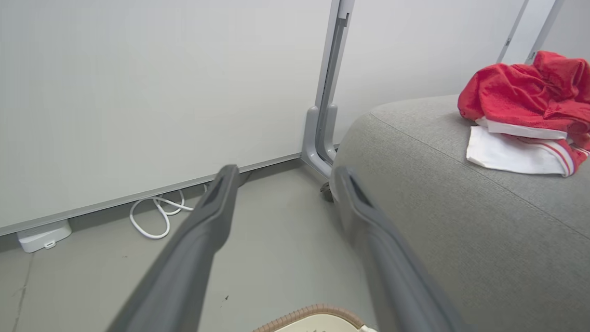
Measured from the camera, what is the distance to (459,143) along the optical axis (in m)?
0.399

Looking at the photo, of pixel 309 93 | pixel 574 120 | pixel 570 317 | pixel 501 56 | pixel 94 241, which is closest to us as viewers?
pixel 570 317

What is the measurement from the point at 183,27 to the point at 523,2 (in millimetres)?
1466

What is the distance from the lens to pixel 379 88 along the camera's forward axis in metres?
0.884

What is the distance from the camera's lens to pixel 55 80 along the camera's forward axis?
0.411 meters

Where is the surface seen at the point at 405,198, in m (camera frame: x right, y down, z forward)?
(0.190, 0.055, 0.438)

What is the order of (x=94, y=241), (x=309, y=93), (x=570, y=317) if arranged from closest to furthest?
(x=570, y=317) → (x=94, y=241) → (x=309, y=93)

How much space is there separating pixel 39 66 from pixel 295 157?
0.640m

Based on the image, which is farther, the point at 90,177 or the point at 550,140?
the point at 90,177

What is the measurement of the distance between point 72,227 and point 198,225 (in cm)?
74.2

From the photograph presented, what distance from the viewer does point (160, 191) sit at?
63.9 centimetres

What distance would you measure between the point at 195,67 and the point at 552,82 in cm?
63.2

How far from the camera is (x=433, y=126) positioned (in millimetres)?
444

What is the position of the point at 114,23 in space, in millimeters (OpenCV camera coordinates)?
(-312, -245, 414)

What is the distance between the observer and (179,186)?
26.07 inches

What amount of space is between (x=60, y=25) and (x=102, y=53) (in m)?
0.067

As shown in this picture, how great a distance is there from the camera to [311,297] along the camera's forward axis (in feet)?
1.742

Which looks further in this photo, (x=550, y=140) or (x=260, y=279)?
(x=260, y=279)

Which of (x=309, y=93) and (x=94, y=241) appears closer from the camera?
(x=94, y=241)

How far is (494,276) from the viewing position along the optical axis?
1.100 ft

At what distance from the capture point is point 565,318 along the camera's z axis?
0.897ft

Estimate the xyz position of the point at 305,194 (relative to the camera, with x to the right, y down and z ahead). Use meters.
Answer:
(0.033, 0.087, 0.793)

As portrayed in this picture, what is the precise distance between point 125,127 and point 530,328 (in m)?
0.732
